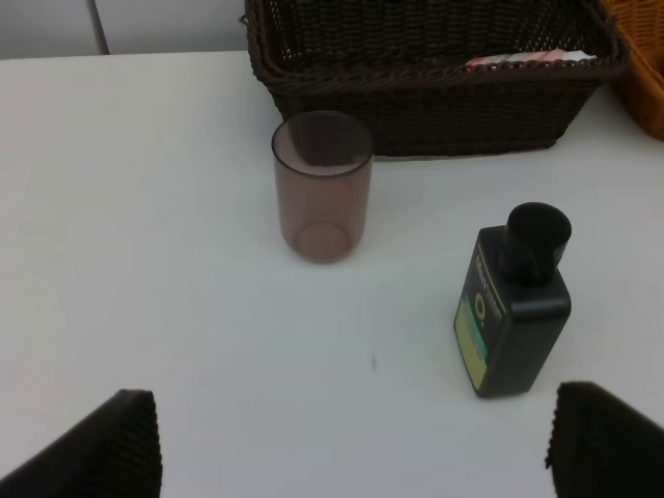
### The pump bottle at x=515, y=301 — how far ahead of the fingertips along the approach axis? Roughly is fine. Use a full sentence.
In the gripper's forward direction, the gap from the tips to the pump bottle at x=515, y=301 measures 8 in.

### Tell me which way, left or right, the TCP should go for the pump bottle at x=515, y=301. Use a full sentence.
Relative to the end effector, the pump bottle at x=515, y=301 falls on the right.

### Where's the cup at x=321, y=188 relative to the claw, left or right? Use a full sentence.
Measured against the claw, the cup at x=321, y=188 lies left.

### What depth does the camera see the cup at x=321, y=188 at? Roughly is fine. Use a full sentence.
Seen from the camera, the cup at x=321, y=188 lies at a depth of 16 in.

